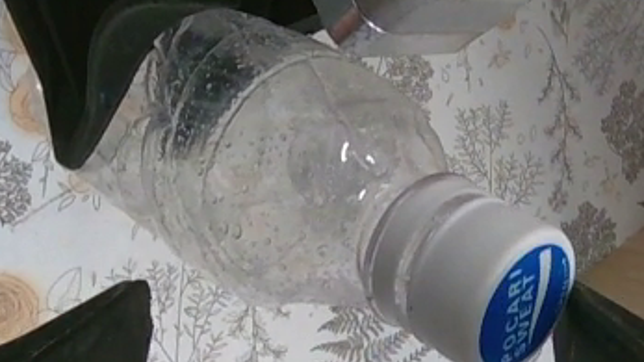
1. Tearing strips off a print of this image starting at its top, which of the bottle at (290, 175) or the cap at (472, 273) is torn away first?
The bottle
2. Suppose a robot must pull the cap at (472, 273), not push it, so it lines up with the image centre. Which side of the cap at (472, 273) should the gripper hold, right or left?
Left
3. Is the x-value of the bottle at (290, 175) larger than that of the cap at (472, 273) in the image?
No
